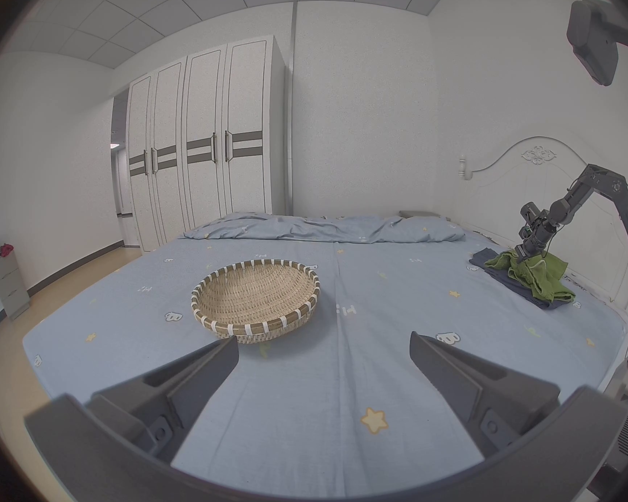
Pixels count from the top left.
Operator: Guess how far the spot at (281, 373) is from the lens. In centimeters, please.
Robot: 27.0
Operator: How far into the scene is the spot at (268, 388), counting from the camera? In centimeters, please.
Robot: 24.2
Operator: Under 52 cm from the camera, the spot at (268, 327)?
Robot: Yes
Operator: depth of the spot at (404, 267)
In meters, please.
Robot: 0.622
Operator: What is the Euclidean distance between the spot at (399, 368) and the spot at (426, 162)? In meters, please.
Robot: 2.080
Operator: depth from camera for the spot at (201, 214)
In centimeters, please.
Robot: 145.8
